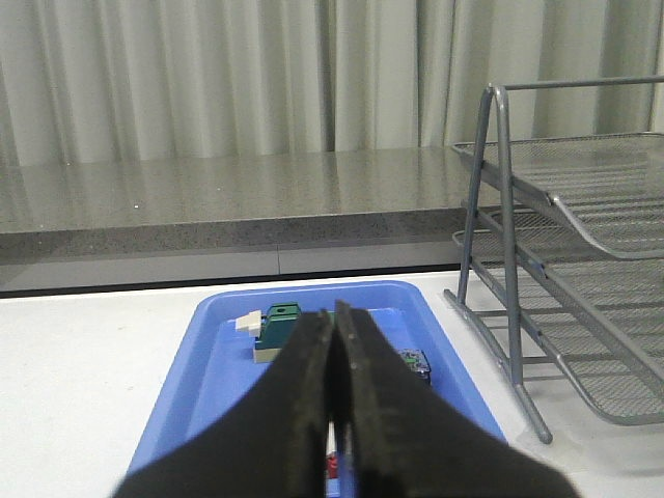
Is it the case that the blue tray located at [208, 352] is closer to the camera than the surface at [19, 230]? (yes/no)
Yes.

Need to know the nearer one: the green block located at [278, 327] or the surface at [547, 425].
surface at [547, 425]

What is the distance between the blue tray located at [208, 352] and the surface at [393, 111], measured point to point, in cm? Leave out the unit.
83.0

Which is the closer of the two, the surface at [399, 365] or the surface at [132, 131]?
surface at [399, 365]

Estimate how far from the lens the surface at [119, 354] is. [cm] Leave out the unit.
55.3

